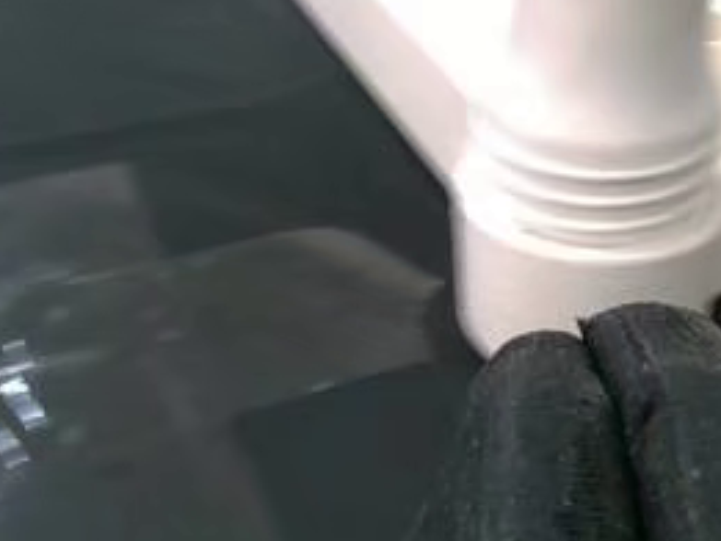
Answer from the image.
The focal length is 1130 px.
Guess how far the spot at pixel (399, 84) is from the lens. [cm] 31 cm.
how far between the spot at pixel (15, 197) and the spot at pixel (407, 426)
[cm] 13 cm.
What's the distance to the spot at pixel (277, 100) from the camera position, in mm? 333 mm.
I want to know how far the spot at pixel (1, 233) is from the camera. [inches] 11 in.
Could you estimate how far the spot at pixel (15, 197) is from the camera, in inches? 12 in.
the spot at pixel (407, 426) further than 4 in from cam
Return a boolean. True
